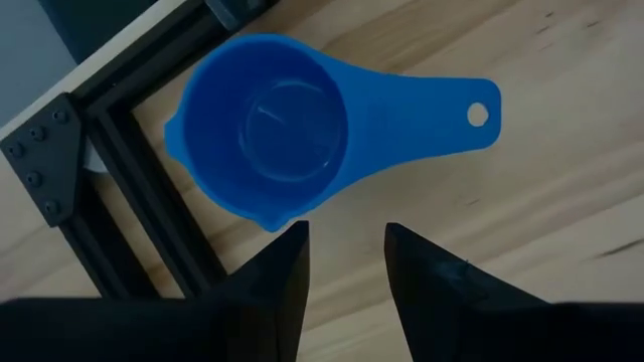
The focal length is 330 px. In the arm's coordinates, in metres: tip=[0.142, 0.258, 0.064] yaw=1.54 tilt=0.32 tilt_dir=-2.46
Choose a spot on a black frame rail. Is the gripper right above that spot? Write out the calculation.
Black frame rail: at (132, 191)
Going straight down, the gripper lands at: (371, 204)
Gap right in the image ≈ -0.138 m
Gap up in the image ≈ 0.007 m
Image right, in the arm's axes = (cos(yaw), sin(yaw)) = (cos(1.54), sin(1.54)) = (0.031, 1.000)
Image up, in the arm's axes = (-sin(yaw), cos(yaw)) = (-1.000, 0.031)
Move = gap right × image right + gap up × image up = -0.138 × (0.031, 1.000) + 0.007 × (-1.000, 0.031) = (-0.011, -0.138) m
Goal = tip + move = (0.142, 0.258) + (-0.011, -0.138) = (0.131, 0.120) m
Length of the move = √((-0.011)² + (-0.138)²) = 0.138 m
Lined up (within 0.02 m)? 0.138 ≥ 0.02, so no
